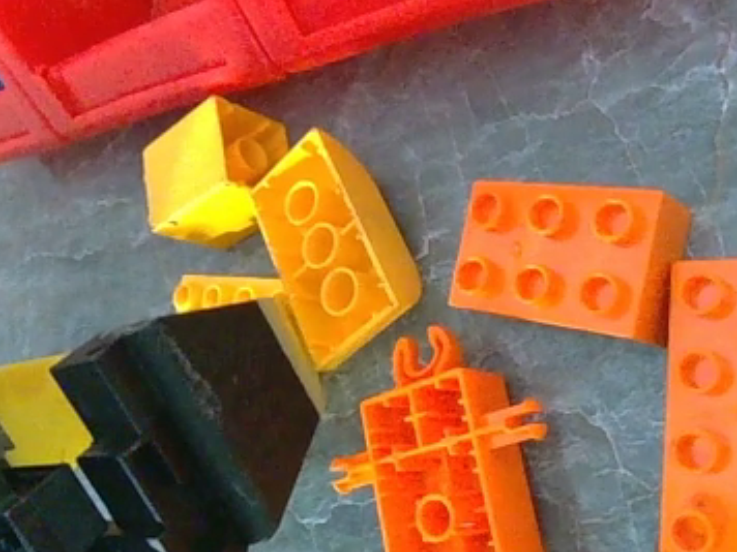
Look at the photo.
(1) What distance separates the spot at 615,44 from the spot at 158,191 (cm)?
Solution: My estimate is 14.8 cm.
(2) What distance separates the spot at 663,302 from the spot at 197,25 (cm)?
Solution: My estimate is 15.9 cm.
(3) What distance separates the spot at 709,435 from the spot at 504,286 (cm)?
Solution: My estimate is 5.5 cm.
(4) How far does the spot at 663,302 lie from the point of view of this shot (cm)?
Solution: Depth: 17.5 cm.
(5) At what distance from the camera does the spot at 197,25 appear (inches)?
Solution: The depth is 9.7 in.
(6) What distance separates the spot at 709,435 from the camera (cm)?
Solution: Depth: 15.9 cm.
